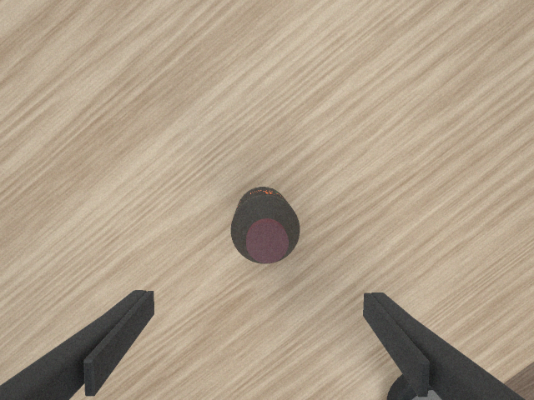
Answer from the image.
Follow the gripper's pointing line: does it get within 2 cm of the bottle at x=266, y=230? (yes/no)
Yes
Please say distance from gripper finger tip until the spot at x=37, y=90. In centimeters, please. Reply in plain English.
The distance separating the spot at x=37, y=90 from the fingertips is 34.2 cm.
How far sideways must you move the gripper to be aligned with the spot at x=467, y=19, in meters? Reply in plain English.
The TCP must translate sideways to align with the spot at x=467, y=19, by 0.216 m right.
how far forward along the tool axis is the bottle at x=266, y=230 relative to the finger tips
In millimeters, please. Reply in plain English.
Projected onto the approach axis, the distance from the fingertips to the bottle at x=266, y=230 comes to 101 mm.
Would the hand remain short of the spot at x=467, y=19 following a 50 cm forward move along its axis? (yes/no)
No
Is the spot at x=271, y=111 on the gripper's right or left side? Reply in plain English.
To grasp the spot at x=271, y=111, the jaws have to slide right.
